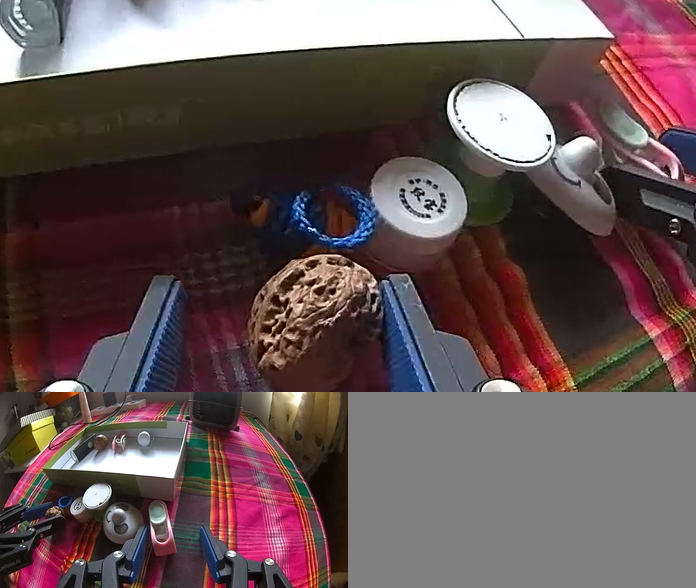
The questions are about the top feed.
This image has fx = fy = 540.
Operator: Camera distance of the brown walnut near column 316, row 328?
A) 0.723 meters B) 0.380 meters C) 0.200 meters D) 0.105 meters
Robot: D)
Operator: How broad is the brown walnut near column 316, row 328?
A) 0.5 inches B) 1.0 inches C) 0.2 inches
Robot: B)
